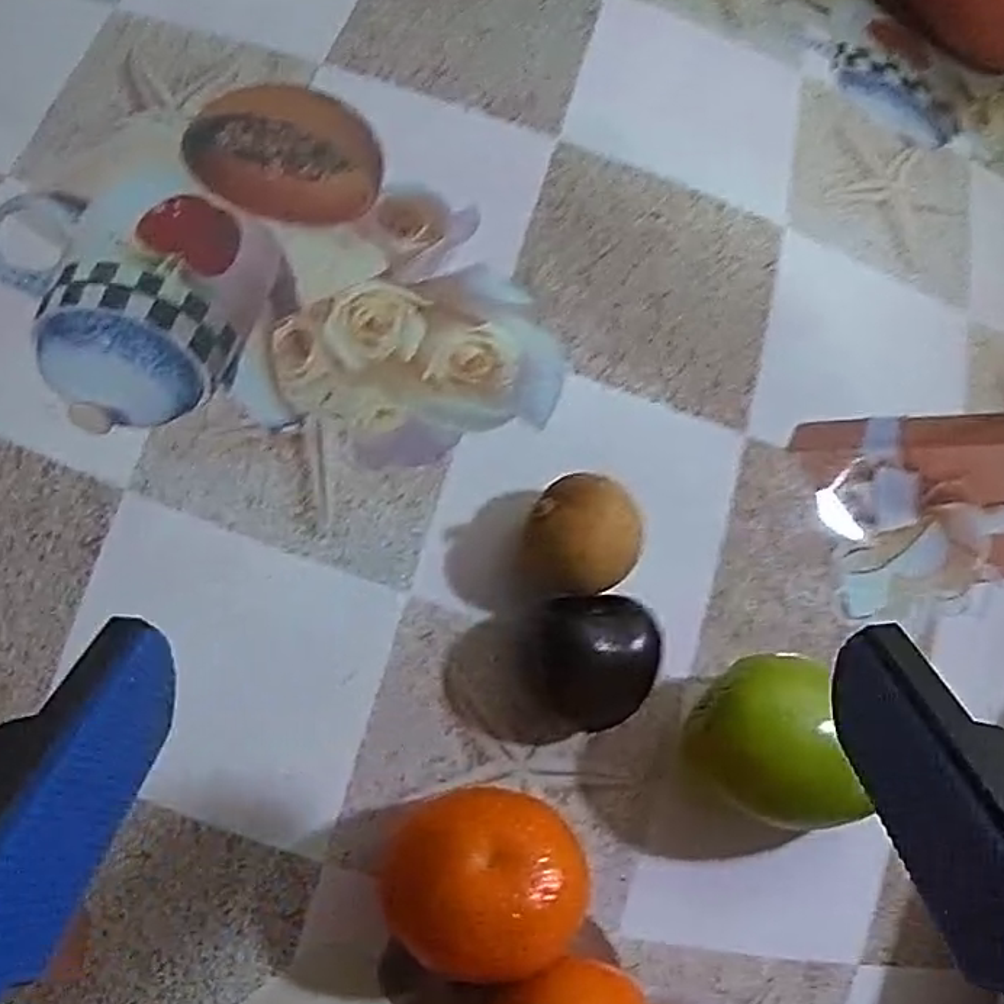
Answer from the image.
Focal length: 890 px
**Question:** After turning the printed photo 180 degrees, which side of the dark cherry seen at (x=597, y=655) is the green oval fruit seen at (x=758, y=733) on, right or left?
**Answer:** left

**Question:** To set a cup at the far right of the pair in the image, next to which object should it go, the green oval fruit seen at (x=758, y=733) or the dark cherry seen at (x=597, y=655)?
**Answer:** the green oval fruit

